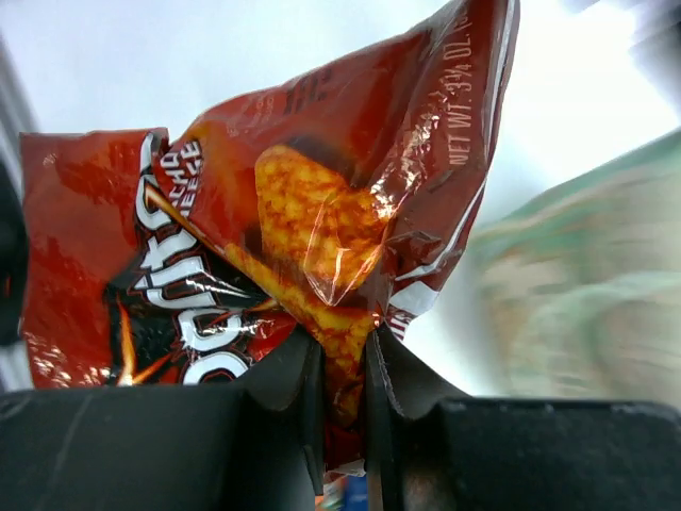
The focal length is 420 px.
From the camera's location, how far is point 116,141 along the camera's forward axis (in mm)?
167

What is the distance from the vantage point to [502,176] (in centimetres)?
49.9

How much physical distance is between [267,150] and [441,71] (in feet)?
0.17

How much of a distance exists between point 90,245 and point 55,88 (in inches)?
16.21

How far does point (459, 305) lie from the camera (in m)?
0.48

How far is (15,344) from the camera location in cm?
41.2

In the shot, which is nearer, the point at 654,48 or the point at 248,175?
the point at 248,175

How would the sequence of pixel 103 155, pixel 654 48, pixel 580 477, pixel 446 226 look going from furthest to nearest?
pixel 654 48 > pixel 103 155 > pixel 446 226 > pixel 580 477

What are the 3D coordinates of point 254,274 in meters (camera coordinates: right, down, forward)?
(-0.027, 0.003, 0.118)

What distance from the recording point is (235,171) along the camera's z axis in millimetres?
132

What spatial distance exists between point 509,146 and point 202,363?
1.536 feet

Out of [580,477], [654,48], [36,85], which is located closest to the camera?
[580,477]

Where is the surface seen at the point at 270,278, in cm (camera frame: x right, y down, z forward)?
(-2.1, 0.4, 11.4)

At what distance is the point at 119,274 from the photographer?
0.15 metres

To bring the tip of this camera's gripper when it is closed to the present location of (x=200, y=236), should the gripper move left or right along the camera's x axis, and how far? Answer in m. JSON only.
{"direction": "left", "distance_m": 0.048}

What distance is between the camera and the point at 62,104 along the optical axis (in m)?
0.46

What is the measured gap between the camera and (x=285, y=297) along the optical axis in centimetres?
11.1

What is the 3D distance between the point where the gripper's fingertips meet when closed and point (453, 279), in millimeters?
352

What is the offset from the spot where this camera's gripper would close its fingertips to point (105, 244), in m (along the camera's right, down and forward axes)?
(-0.093, -0.025, 0.012)

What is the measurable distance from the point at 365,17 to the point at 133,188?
0.45 metres

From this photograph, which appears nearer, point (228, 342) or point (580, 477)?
point (580, 477)

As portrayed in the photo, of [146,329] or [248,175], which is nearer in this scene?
[248,175]

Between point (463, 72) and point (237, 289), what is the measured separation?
97 millimetres

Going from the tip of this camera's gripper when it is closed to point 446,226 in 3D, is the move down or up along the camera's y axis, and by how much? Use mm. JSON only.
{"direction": "up", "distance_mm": 28}

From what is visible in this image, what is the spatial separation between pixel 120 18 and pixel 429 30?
504 millimetres

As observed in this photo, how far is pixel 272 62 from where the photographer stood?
0.48 metres

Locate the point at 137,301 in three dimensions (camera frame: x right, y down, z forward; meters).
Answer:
(-0.076, 0.014, 0.150)
